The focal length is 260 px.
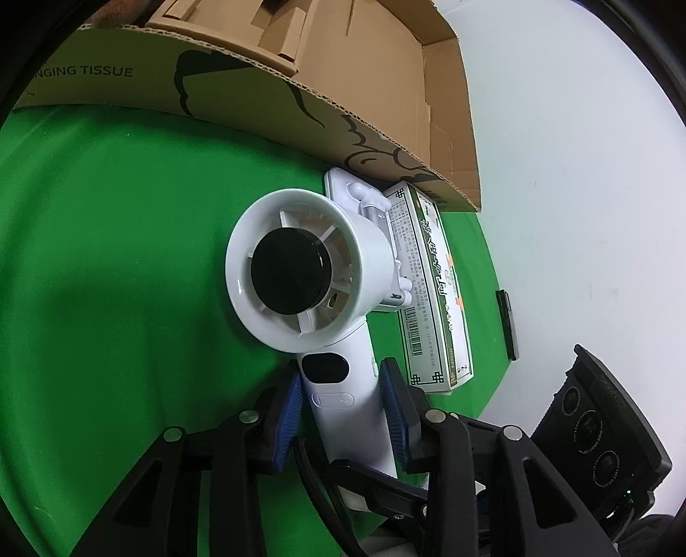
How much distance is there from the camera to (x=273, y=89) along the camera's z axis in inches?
3.96

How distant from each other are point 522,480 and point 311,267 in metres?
0.093

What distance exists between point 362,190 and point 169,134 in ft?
0.473

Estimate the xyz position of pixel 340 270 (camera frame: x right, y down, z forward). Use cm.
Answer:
(-0.1, -0.9, 9.2)

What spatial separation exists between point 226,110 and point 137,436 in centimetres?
17.3

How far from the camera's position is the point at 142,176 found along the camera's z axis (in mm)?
94

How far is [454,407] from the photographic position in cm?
25.7

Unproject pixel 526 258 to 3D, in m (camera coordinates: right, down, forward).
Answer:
(0.460, -0.093, 0.552)

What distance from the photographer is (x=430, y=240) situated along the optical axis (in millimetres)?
221

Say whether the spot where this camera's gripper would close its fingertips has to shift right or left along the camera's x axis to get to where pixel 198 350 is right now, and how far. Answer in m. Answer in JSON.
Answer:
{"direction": "left", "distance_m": 0.066}

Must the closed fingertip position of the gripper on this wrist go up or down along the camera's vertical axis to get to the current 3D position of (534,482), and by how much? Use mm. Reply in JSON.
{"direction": "down", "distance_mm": 20}

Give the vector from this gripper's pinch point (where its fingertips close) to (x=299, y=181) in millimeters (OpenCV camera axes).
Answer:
(-32, -114, 41)

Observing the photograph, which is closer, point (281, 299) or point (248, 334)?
point (281, 299)

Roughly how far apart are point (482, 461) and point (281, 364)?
10.5 centimetres

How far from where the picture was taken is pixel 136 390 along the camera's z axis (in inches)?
3.11

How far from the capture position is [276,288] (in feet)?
0.308

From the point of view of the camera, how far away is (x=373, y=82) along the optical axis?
229 mm

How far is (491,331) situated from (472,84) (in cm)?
80.6

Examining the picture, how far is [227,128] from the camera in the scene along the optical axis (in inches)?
5.28

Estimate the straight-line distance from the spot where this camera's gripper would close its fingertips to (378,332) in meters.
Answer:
0.073

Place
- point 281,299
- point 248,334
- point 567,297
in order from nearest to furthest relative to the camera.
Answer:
1. point 281,299
2. point 248,334
3. point 567,297

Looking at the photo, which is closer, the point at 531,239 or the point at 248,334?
the point at 248,334

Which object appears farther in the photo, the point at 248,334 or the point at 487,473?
the point at 248,334

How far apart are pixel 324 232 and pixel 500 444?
94 millimetres

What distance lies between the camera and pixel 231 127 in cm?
13.6

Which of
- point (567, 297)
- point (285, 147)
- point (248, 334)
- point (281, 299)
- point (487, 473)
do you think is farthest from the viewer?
point (567, 297)

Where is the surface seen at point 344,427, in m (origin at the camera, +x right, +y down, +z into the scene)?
(0.000, 0.058, 0.105)
